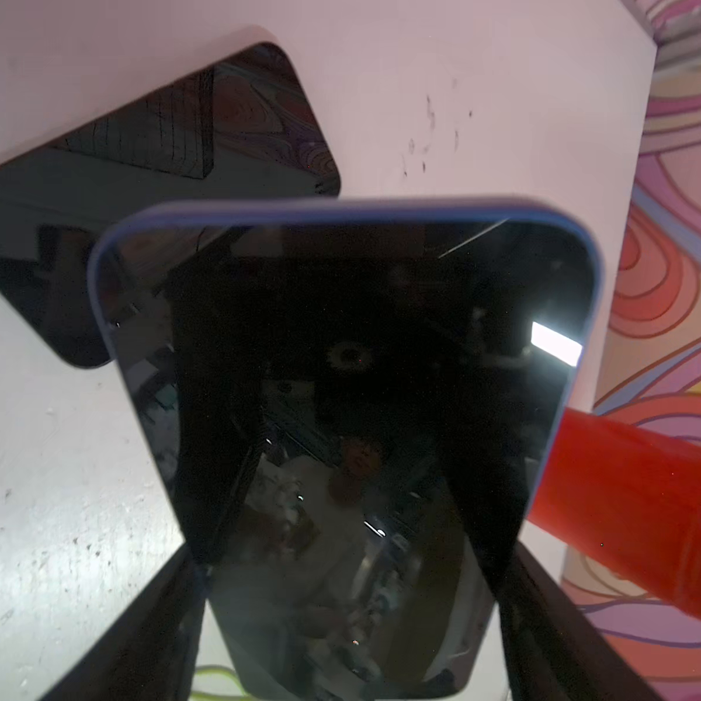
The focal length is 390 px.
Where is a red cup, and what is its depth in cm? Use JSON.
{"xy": [659, 505], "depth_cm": 26.0}
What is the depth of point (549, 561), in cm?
43.8
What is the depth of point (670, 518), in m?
0.253
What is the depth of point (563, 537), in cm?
32.4
